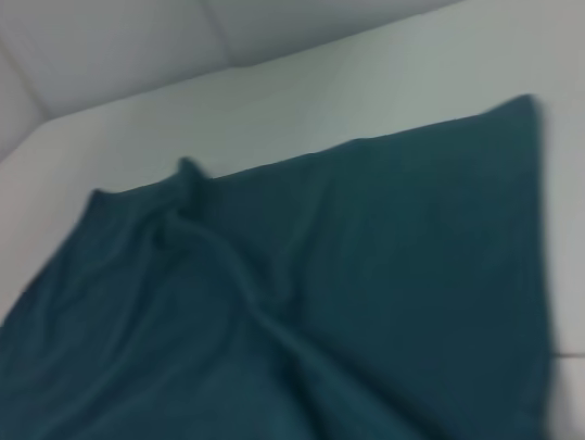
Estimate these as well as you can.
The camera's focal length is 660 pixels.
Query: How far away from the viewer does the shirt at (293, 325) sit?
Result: approx. 46.0cm
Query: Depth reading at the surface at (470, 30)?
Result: approx. 74.9cm
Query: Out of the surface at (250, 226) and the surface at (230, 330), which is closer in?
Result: the surface at (230, 330)
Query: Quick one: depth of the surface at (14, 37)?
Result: approx. 105.0cm
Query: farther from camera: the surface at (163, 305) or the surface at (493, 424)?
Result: the surface at (163, 305)
